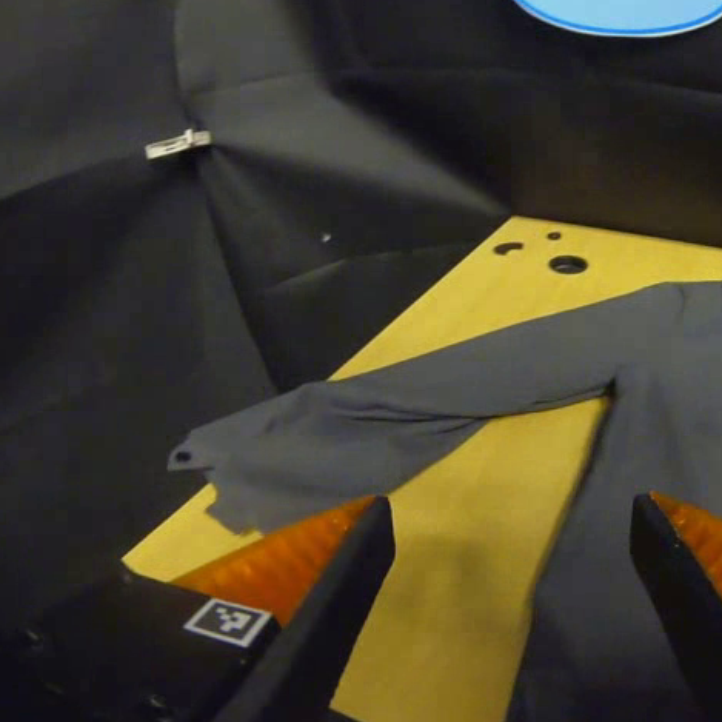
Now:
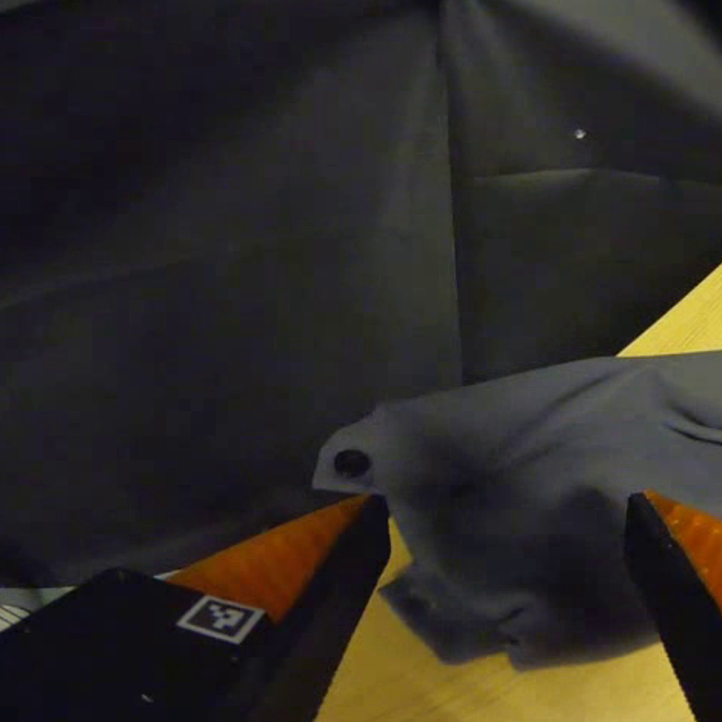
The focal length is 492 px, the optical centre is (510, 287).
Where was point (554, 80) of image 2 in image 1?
[293, 202]
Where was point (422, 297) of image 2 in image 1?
[251, 381]
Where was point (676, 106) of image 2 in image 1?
[387, 196]
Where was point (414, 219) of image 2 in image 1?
[226, 326]
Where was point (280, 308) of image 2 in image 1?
[157, 408]
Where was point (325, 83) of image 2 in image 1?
[139, 247]
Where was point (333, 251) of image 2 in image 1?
[179, 361]
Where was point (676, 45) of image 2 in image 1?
[373, 150]
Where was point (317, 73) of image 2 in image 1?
[132, 241]
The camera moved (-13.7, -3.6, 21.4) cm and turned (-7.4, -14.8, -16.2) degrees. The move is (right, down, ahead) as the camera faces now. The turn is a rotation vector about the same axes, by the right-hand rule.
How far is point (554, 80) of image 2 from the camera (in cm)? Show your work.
Match in image 1: (293, 202)
Lens distortion: too large to triangulate
Depth ≈ 52.0 cm
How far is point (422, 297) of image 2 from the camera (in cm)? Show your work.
Match in image 1: (251, 381)
Lens distortion: too large to triangulate
Depth ≈ 59.3 cm
